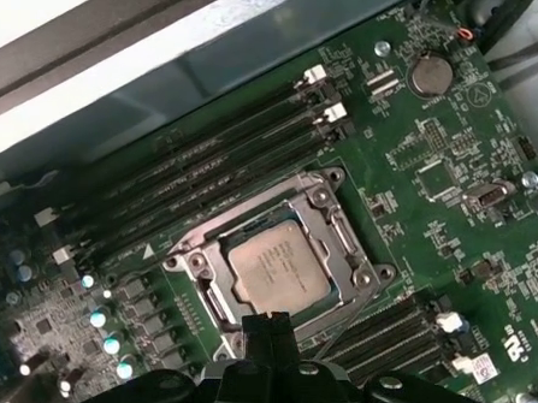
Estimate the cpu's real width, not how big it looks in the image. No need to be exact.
4 cm
